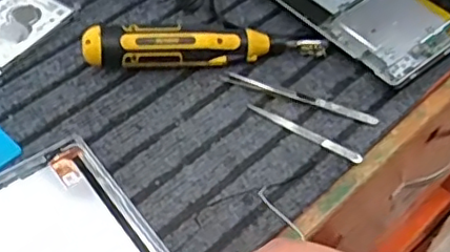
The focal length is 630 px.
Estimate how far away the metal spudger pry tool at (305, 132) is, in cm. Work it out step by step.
Edge pixels: (248, 106), (361, 161)
Physical span across the line of sight ~ 10.4 cm
Span in pixels = sqrt((361 - 248)**2 + (161 - 106)**2) = 126 px
Depth = focal length * physical span / span in pixels = 630 * 10.4 / 126 = 52.0 cm
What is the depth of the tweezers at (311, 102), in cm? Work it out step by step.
Edge pixels: (225, 75), (379, 122)
Physical span across the line of sight ~ 13.9 cm
Span in pixels = sqrt((379 - 225)**2 + (122 - 75)**2) = 161 px
Depth = focal length * physical span / span in pixels = 630 * 13.9 / 161 = 54.4 cm
